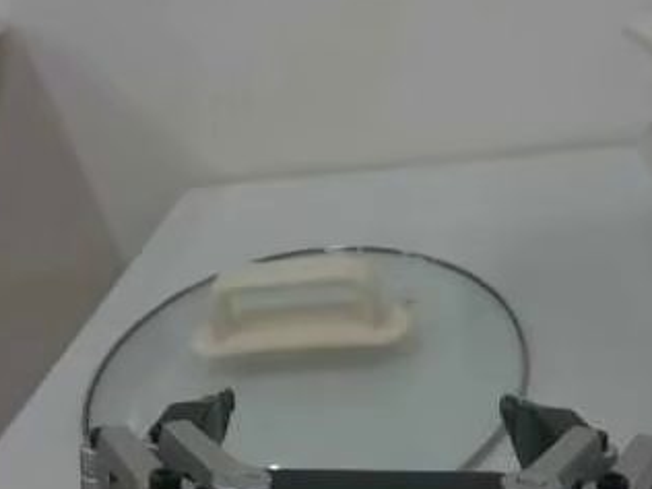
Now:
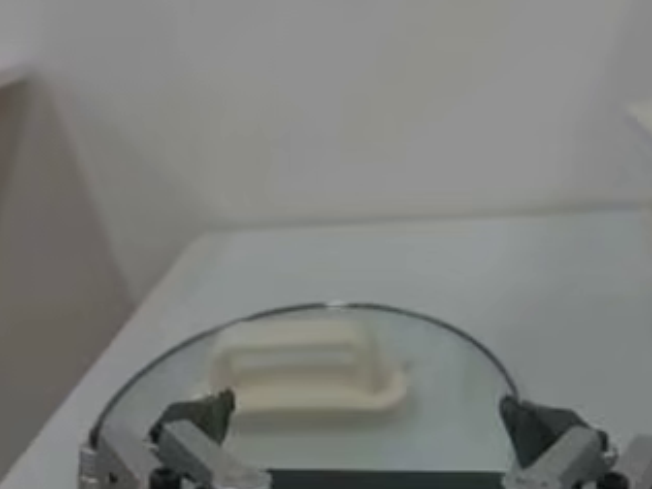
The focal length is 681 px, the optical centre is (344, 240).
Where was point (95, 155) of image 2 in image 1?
[79, 112]
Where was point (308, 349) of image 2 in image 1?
[308, 287]
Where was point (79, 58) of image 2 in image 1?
[56, 11]
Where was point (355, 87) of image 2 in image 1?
[342, 31]
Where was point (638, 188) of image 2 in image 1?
[630, 125]
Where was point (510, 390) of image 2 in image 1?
[511, 322]
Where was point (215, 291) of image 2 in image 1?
[208, 243]
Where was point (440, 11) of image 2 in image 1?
out of view
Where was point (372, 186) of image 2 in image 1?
[362, 133]
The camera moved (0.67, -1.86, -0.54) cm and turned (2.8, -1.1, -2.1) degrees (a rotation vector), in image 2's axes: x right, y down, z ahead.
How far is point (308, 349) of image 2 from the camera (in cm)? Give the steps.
Same point in image 1: (308, 287)
Lens distortion: small
Without the rotation = (308, 287) rotated by (-2.8, 1.1, 2.1) degrees = (319, 319)
Shift in y = 319 − 349 = -30 px
Pixels from centre = 319 − 240 = 79 px
Depth = (focal length × move down − pixels from centre × move ahead) ÷ shift = (681 × (-1.86) − 79 × (-0.54)) ÷ (-30) = (-1266.66 − (-42.66)) ÷ (-30) = -1224 ÷ (-30) = 40.8 cm
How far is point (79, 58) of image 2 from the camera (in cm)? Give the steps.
Same point in image 1: (56, 11)
Lens distortion: small
Without the rotation = (56, 11) rotated by (-2.8, 1.1, 2.1) degrees = (83, 39)
Shift in y = 39 − 58 = -19 px
Pixels from centre = 39 − 240 = -201 px
Depth = (focal length × move down − pixels from centre × move ahead) ÷ shift = (681 × (-1.86) − (-201) × (-0.54)) ÷ (-19) = (-1266.66 − 108.54) ÷ (-19) = -1375.2 ÷ (-19) = 72.4 cm
